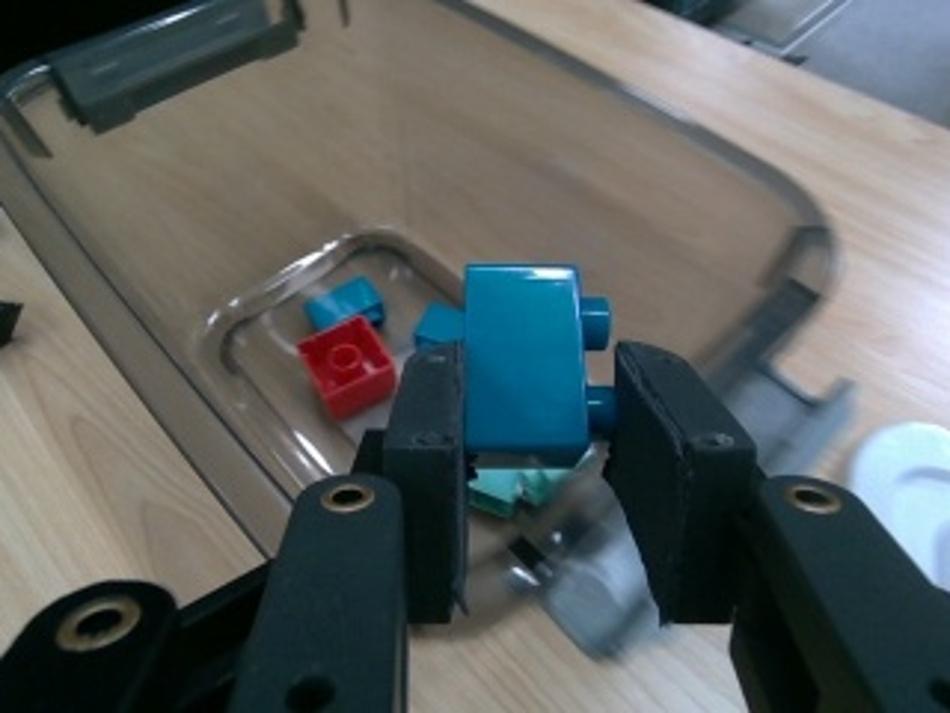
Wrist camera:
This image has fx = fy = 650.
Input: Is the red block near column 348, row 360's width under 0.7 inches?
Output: No
